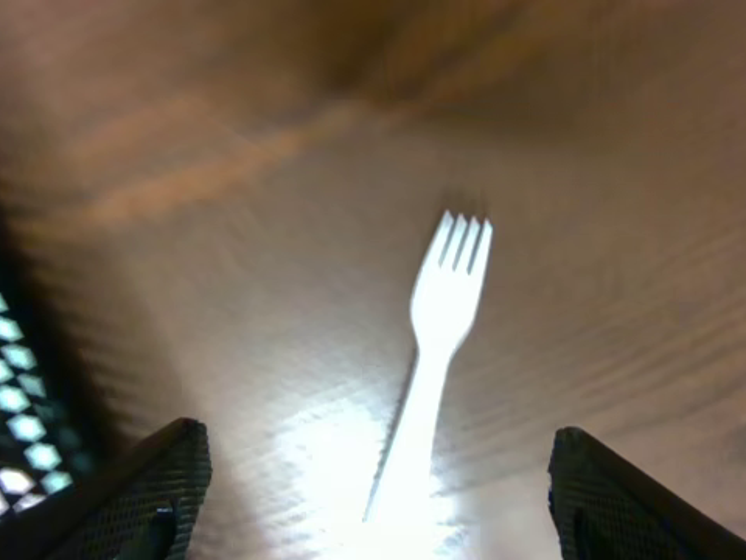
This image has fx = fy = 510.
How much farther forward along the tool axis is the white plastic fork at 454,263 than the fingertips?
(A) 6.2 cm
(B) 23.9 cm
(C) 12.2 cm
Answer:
C
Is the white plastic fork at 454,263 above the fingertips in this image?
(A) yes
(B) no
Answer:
A
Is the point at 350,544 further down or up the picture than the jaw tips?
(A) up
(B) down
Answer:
B
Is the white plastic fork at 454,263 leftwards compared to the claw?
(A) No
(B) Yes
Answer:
A
